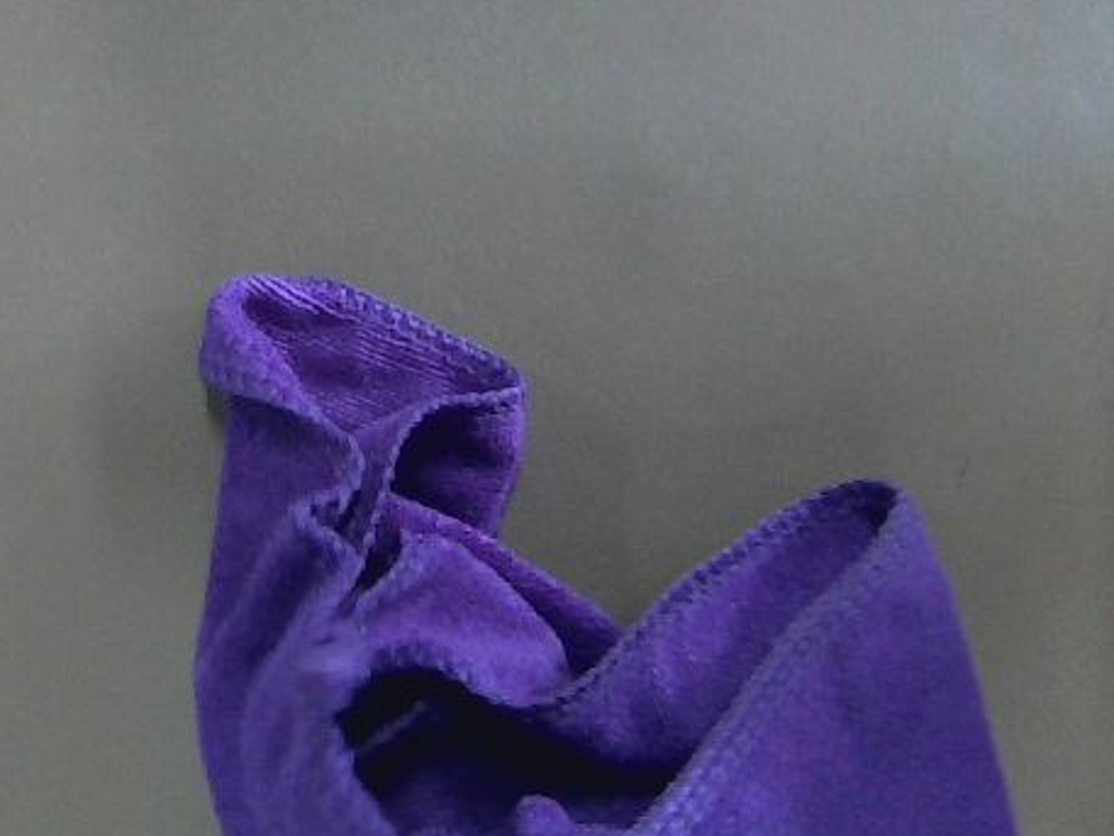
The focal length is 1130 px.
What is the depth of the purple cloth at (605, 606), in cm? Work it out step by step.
Actual span ≈ 13.5 cm
Edge pixels: (205, 606), (951, 606)
Span in pixels = 951 - 205 = 746 px
Distance = focal length · actual span / span in pixels = 1130 · 13.5 / 746 = 20.4 cm
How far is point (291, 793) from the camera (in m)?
0.18
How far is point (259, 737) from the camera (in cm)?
18.9
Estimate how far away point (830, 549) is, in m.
0.21
